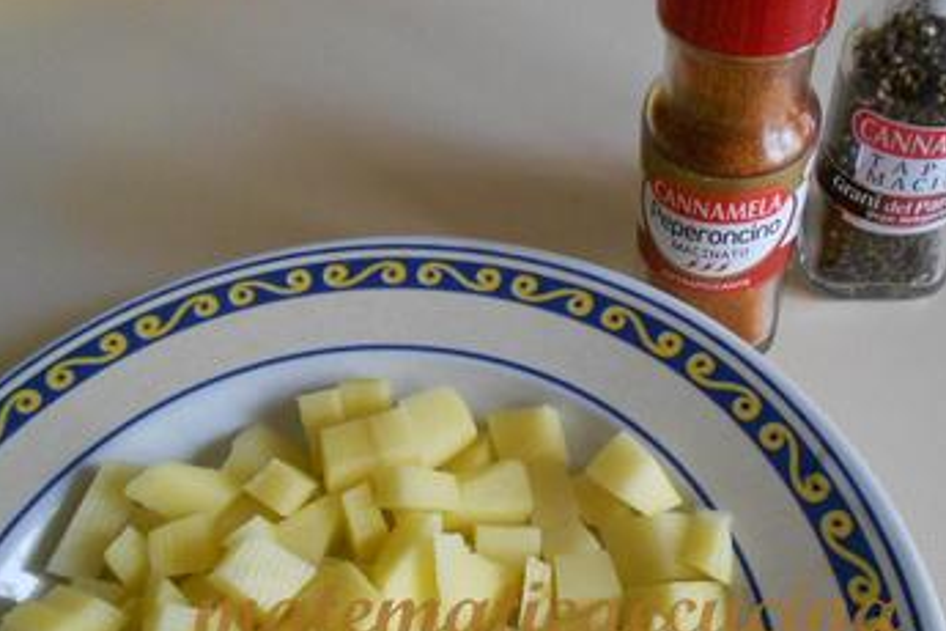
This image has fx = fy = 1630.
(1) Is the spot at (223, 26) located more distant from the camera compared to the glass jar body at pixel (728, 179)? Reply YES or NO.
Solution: YES.
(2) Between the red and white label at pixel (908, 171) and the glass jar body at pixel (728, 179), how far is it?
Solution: About 4.7cm.
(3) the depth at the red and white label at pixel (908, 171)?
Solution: The depth is 39.0cm.
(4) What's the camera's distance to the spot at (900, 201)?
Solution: Depth: 39.8cm.
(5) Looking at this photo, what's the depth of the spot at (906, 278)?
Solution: 43.4cm from the camera.
